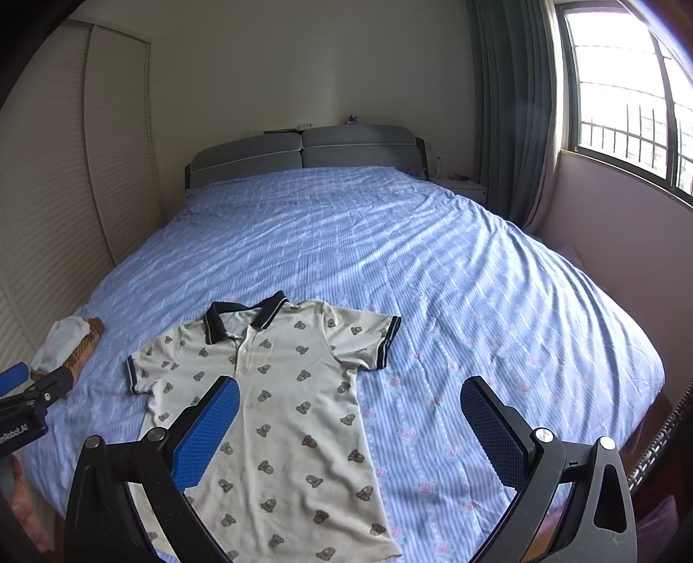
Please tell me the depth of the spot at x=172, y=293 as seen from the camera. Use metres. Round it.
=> I'd say 0.59 metres.
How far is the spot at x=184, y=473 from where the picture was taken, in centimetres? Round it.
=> I'd estimate 6 centimetres.
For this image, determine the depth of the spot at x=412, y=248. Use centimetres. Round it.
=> 73 centimetres, roughly.
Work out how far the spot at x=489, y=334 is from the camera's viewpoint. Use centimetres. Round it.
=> 45 centimetres, roughly.
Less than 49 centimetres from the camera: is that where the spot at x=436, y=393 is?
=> Yes
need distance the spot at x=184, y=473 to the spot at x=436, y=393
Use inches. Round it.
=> roughly 15 inches
